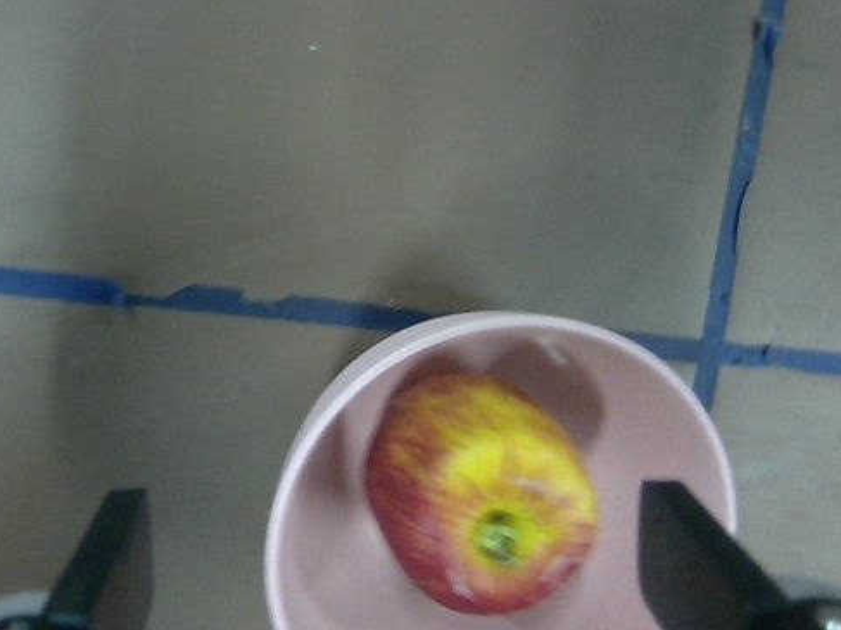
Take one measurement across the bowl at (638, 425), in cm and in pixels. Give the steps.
True span ~ 14.2 cm
Opposite edges: (282, 472), (729, 472)
Span in pixels = 729 - 282 = 447 px
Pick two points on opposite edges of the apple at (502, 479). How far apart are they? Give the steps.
True span ~ 6.6 cm
Opposite edges: (383, 536), (574, 446)
Span in pixels = sqrt((574 - 383)**2 + (536 - 446)**2) = 211 px
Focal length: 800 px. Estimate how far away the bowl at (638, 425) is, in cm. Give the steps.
Depth = focal length * true span / span in pixels = 800 * 14.2 / 447 = 25.4 cm
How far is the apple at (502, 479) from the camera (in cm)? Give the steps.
Depth = focal length * true span / span in pixels = 800 * 6.6 / 211 = 25.0 cm
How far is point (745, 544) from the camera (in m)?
0.34
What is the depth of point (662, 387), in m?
0.25
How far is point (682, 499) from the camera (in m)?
0.14
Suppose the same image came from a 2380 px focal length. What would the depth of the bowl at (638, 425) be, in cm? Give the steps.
Depth = focal length * true span / span in pixels = 2380 * 14.2 / 447 = 75.6 cm
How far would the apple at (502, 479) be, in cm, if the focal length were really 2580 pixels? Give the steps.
Depth = focal length * true span / span in pixels = 2580 * 6.6 / 211 = 80.7 cm
